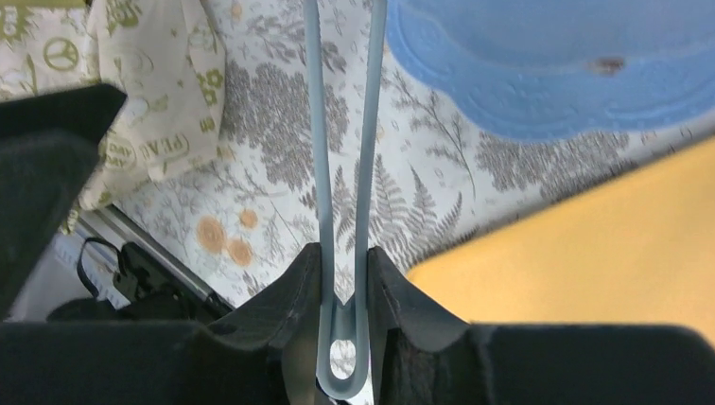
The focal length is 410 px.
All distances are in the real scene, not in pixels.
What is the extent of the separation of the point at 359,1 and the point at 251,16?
105mm

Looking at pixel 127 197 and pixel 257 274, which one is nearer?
pixel 257 274

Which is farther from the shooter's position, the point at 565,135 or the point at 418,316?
the point at 565,135

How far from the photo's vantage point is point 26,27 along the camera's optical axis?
37.7 centimetres

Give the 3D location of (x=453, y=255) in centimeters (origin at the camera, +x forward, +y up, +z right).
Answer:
(32.3, -4.2, 7.5)

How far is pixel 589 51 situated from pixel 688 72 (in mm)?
54

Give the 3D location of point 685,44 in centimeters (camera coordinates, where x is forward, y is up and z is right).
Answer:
(24.3, 9.3, 19.2)

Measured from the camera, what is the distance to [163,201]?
44.7 cm

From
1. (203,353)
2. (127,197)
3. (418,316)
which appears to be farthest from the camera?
(127,197)

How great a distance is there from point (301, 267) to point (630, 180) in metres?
0.25

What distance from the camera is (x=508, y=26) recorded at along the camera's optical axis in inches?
11.00

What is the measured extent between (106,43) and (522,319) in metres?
0.40

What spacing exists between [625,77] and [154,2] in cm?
35.3

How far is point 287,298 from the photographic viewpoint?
0.09 m

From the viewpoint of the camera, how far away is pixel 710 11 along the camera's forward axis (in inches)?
9.24

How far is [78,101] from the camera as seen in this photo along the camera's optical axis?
7.14 inches

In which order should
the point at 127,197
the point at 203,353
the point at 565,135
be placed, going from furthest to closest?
the point at 127,197 → the point at 565,135 → the point at 203,353

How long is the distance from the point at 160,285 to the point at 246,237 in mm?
138

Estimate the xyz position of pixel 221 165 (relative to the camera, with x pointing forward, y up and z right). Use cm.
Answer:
(40.5, 3.7, -13.6)

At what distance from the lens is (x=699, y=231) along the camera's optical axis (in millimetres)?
261

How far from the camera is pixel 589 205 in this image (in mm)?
282

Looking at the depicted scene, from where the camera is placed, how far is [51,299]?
564mm

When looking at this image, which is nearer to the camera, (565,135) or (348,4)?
(565,135)
